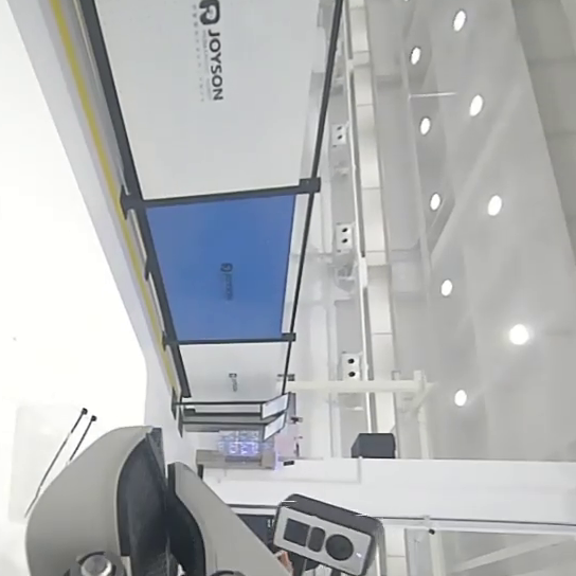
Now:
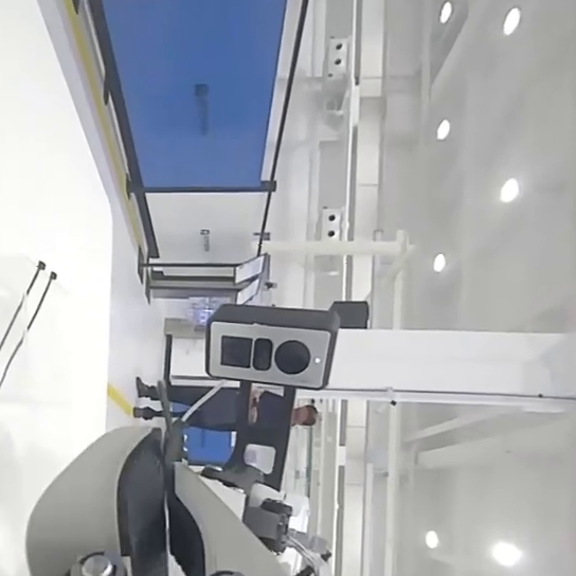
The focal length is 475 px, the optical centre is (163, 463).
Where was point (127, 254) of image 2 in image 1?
[162, 396]
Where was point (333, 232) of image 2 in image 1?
[353, 373]
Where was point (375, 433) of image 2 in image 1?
[417, 563]
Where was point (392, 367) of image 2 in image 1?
[426, 496]
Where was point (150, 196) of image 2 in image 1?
[183, 347]
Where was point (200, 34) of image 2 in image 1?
[223, 228]
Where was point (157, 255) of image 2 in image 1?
[189, 395]
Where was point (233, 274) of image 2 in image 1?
[260, 410]
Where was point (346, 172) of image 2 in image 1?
[361, 325]
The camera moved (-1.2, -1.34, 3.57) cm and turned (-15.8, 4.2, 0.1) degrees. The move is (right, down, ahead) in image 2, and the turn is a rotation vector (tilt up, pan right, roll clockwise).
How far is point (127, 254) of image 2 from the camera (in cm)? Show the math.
Match in image 1: (162, 396)
Lens distortion: small
Without the rotation = (162, 396) rotated by (15.8, -4.2, -0.1) degrees = (125, 253)
Shift in x = 125 - 127 = -2 px, too small to triangulate
Depth ≈ 301.8 cm
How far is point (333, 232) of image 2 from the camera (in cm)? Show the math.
Match in image 1: (353, 373)
Lens distortion: small
Without the rotation = (353, 373) rotated by (15.8, -4.2, -0.1) degrees = (329, 230)
Shift in x = 329 - 333 = -4 px, too small to triangulate
Depth ≈ 424.5 cm
